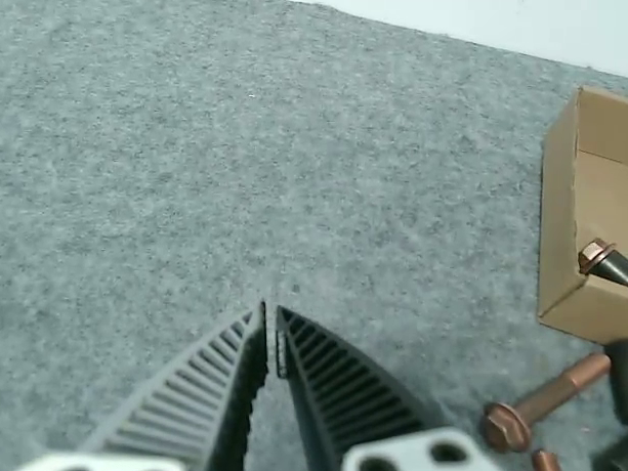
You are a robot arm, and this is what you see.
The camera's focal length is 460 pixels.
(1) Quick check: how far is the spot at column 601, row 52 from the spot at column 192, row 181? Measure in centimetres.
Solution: Somewhere around 35.7 cm.
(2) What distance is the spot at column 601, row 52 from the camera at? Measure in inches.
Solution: Around 15.3 in.
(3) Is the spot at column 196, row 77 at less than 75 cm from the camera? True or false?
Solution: true
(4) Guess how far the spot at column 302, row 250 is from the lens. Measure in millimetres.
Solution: Estimated at 238 mm.
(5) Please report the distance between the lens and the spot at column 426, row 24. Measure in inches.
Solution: I'd say 15.6 in.
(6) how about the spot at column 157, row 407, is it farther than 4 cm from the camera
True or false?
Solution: true
